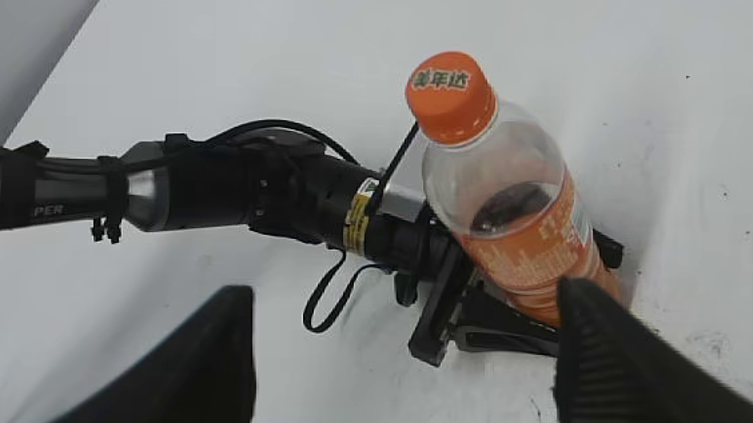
From the fingertips, how far forward (along the gripper axis) is the bottle near (516, 224)? Tell me briefly.
=> About 12.1 centimetres, forward only.
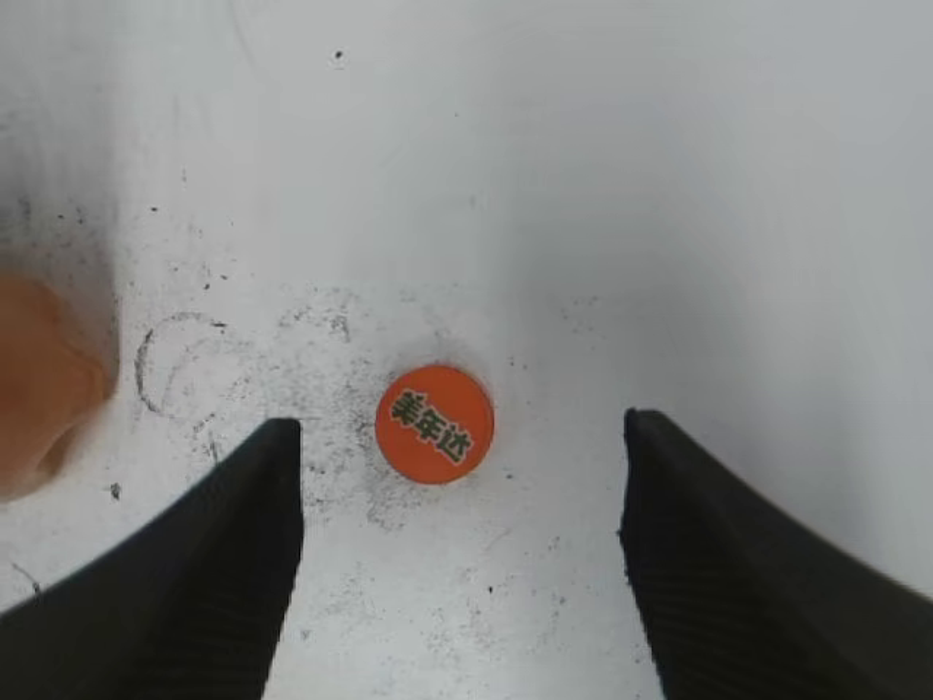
From the fingertips, how far forward (along the gripper axis) is the cap near (435, 423)? Tell me briefly.
=> About 4.8 centimetres, forward only.
